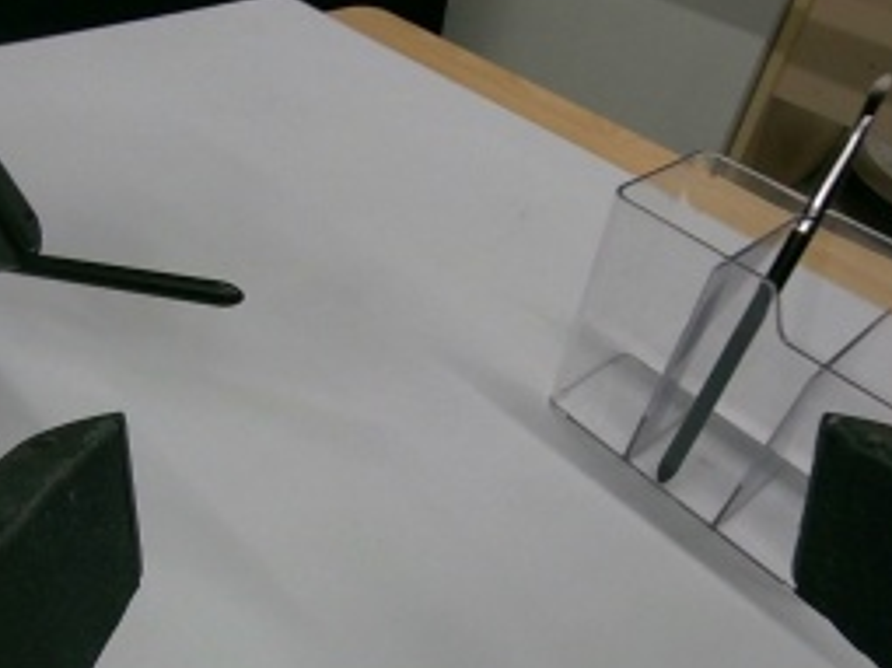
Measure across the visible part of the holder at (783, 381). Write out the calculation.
Actual size ≈ 11.2 cm
Edges: (714, 522), (860, 227)
Size in pixels = √((860 − 714)² + (522 − 227)²) = 329 px
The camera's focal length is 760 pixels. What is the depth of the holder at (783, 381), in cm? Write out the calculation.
Distance = focal length × actual size / size in pixels = 760 × 11.2 / 329 = 25.9 cm
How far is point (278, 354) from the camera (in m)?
0.33
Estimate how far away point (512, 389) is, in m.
0.33
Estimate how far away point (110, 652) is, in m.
0.23
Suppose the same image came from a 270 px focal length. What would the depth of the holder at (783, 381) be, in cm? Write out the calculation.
Distance = focal length × actual size / size in pixels = 270 × 11.2 / 329 = 9.2 cm
